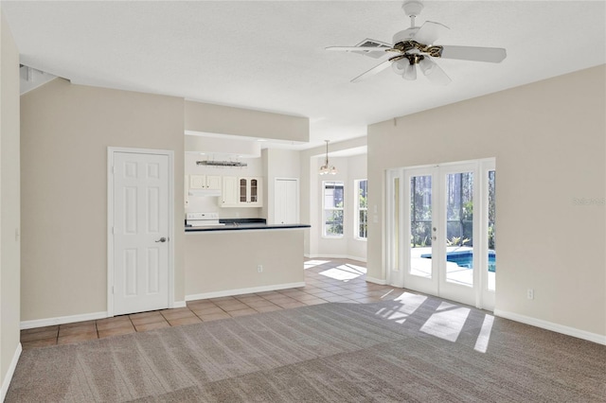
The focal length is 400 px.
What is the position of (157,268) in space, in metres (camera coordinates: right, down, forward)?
(-1.83, 0.84, 5.09)

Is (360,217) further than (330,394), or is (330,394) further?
(360,217)

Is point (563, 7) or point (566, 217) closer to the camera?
point (563, 7)

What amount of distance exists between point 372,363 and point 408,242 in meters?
3.23

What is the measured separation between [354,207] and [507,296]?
4.98m

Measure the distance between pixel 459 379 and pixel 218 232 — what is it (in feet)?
12.0

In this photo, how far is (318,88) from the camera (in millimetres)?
4746

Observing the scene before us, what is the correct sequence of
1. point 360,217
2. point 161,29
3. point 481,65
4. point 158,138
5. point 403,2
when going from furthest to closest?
1. point 360,217
2. point 158,138
3. point 481,65
4. point 161,29
5. point 403,2

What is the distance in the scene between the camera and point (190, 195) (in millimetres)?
8453

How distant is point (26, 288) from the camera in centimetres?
435

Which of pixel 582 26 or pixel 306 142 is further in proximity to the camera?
pixel 306 142

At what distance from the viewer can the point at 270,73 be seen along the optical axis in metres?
4.20

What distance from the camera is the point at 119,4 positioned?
2.78 m

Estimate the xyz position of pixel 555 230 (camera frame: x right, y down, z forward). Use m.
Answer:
(2.67, 0.31, 4.28)

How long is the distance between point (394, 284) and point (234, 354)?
3612 mm

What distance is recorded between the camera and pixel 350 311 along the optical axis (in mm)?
4973

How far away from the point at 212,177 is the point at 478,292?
5753 millimetres

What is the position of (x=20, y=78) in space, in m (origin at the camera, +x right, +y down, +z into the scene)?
(-2.91, -1.26, 4.16)

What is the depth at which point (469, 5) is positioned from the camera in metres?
2.75

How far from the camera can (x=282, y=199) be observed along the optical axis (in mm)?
9758

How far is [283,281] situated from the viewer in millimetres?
6336

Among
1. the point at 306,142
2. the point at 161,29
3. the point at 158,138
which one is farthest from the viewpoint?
the point at 306,142

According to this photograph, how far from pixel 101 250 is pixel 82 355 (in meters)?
1.47
